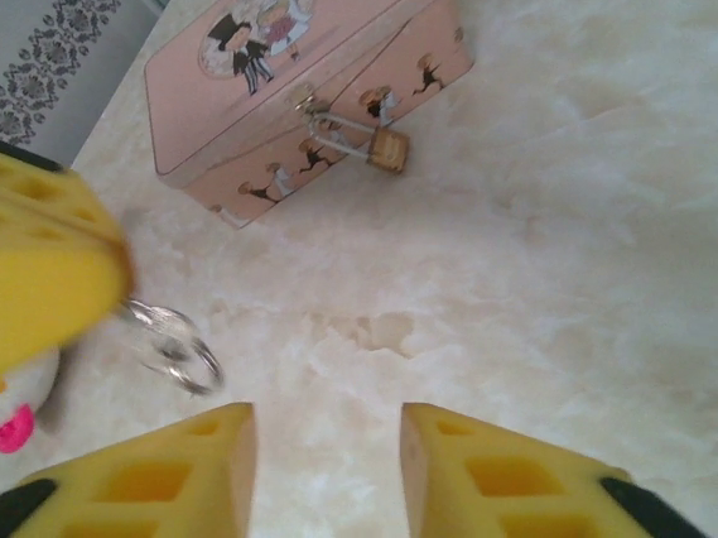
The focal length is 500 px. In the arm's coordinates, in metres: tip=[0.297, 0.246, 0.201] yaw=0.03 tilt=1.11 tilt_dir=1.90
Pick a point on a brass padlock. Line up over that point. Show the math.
Brass padlock: pixel (388, 149)
Where the gripper would land: (531, 505)
Error right in the picture ≈ -0.044 m
Error up in the picture ≈ 0.226 m
Picture right, in the arm's axes = (cos(yaw), sin(yaw)) = (cos(0.03), sin(0.03)) = (1.000, 0.030)
Picture up, in the arm's axes = (-sin(yaw), cos(yaw)) = (-0.030, 1.000)
Move = error right × picture right + error up × picture up = -0.044 × (1.000, 0.030) + 0.226 × (-0.030, 1.000) = (-0.051, 0.225) m
Target = tip + move = (0.297, 0.246) + (-0.051, 0.225) = (0.246, 0.471) m
Length of the move = √((-0.051)² + 0.225²) = 0.231 m
Lined up before the move (within 0.02 m)? 0.231 ≥ 0.02, so no
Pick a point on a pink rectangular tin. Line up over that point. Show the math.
Pink rectangular tin: pixel (288, 46)
Where the gripper would land: (531, 505)
Error right in the picture ≈ -0.086 m
Error up in the picture ≈ 0.291 m
Picture right, in the arm's axes = (cos(yaw), sin(yaw)) = (cos(0.03), sin(0.03)) = (1.000, 0.030)
Picture up, in the arm's axes = (-sin(yaw), cos(yaw)) = (-0.030, 1.000)
Move = error right × picture right + error up × picture up = -0.086 × (1.000, 0.030) + 0.291 × (-0.030, 1.000) = (-0.095, 0.288) m
Target = tip + move = (0.297, 0.246) + (-0.095, 0.288) = (0.202, 0.534) m
Length of the move = √((-0.095)² + 0.288²) = 0.303 m
Lined up before the move (within 0.02 m)? 0.303 ≥ 0.02, so no
